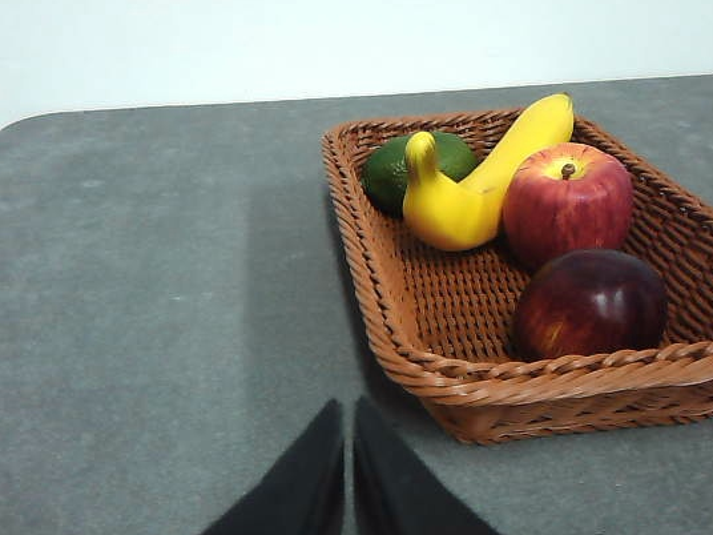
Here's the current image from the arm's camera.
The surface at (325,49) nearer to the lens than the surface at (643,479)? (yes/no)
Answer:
no
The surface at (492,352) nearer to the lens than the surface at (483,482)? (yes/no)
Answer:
no
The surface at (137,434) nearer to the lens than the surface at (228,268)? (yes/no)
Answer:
yes
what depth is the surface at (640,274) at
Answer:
roughly 26.4 cm
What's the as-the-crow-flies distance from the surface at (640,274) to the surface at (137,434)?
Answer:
roughly 23.5 cm
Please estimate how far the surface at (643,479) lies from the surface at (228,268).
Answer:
roughly 26.2 cm
